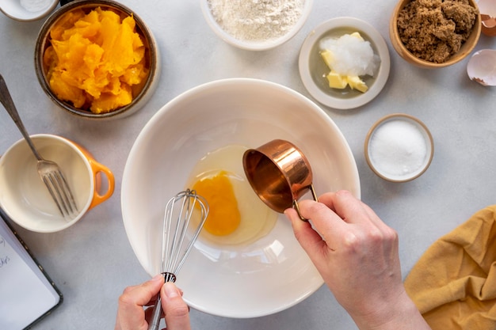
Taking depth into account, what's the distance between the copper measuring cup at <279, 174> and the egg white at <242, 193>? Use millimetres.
60 millimeters

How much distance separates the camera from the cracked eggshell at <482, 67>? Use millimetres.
801 millimeters

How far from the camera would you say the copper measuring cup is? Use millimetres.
752 millimeters

